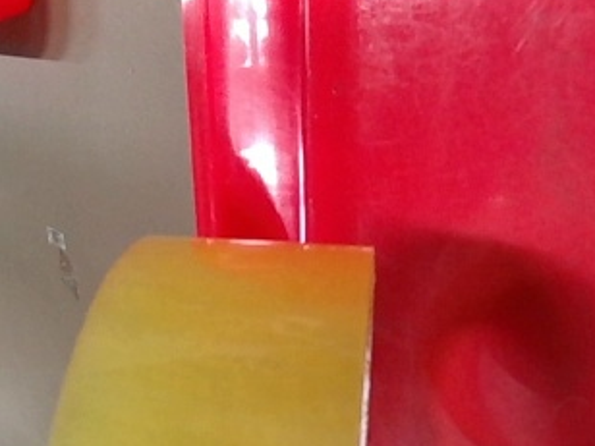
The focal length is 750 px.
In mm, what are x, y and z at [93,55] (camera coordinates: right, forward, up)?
(-98, 383, 81)

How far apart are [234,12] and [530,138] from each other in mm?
100

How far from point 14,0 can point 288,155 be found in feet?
0.845

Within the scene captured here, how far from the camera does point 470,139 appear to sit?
0.185 metres

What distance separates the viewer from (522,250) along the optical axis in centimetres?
17.6

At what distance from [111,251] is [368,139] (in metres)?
0.235

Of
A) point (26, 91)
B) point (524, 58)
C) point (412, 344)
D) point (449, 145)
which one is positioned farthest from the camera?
point (26, 91)

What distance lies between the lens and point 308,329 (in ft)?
0.425

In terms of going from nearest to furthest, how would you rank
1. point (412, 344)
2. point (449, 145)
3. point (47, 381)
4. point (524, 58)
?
point (524, 58) < point (449, 145) < point (412, 344) < point (47, 381)

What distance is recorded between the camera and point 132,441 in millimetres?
119

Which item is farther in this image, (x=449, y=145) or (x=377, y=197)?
(x=377, y=197)

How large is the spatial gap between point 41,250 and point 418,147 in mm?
383

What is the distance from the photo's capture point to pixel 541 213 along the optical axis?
0.557 ft

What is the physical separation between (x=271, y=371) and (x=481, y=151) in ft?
0.286

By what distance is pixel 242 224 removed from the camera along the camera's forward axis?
0.242 meters

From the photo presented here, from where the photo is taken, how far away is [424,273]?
0.677 feet

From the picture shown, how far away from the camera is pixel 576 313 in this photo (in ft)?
0.542

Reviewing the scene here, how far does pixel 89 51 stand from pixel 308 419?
310 mm

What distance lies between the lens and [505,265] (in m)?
0.181

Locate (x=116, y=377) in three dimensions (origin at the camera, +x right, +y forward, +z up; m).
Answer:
(-0.030, 0.125, -0.026)

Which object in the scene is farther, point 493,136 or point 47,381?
point 47,381

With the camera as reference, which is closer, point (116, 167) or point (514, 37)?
point (514, 37)

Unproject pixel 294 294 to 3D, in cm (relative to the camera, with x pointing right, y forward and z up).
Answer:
(0.0, 13.6, -1.3)
